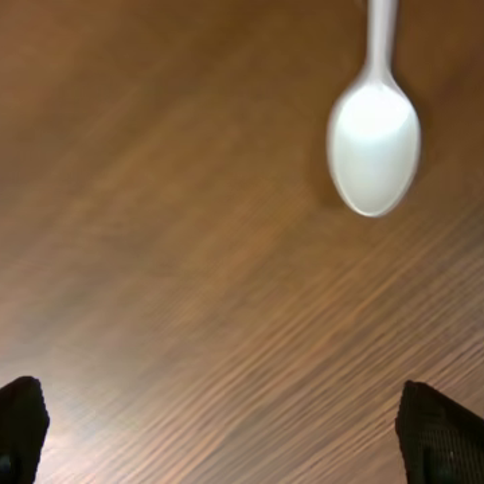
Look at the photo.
Distance from the jaw tips to the white spoon at <375, 133> along the approach axis? Use cm. Format: JSON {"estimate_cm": 12.2}
lateral offset of the white spoon at <375, 133> from the gripper fingers? Use cm. Format: JSON Positive means right. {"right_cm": 6.7}
Before grasping, in my camera's picture, do I need to go up or down to point straight at the white spoon at <375, 133>? Format: JSON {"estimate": "up"}
